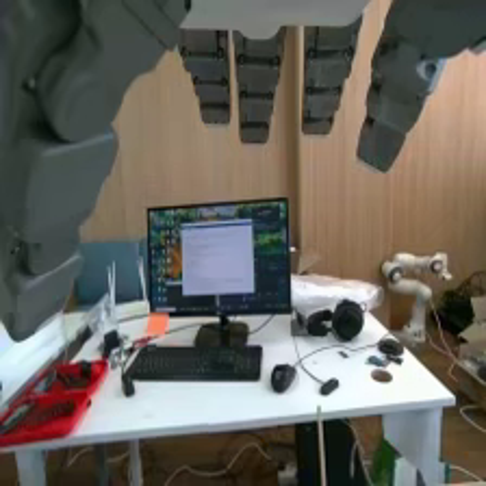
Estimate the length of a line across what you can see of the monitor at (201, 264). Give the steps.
True size ≈ 53.6 cm
Opposite edges: (150, 267), (289, 259)
Size in the image = sqrt((289 - 150)^2 + (267 - 259)^2) = 139 px
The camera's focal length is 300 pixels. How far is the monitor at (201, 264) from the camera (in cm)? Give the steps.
Depth = focal length * true size / size in the image = 300 * 53.6 / 139 = 115.7 cm
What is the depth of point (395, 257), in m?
2.637
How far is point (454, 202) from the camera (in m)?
2.849
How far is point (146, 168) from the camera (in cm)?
276.8
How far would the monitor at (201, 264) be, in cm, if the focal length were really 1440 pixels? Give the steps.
Depth = focal length * true size / size in the image = 1440 * 53.6 / 139 = 555.3 cm
